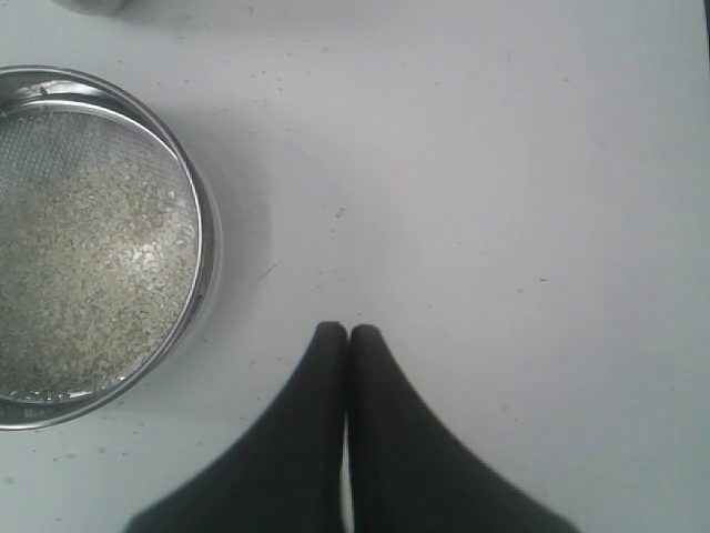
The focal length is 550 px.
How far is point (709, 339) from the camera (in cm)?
36.6
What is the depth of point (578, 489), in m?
0.352
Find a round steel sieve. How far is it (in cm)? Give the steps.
Position in the image: (209, 238)
Edges: (107, 82), (107, 402)
Apparent size = 402 − 82 = 320 px
Actual size ≈ 19.9 cm
Distance from the camera = focal length × actual size ÷ apparent size = 550 × 19.9 ÷ 320 = 34.2 cm
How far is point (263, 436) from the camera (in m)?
0.079
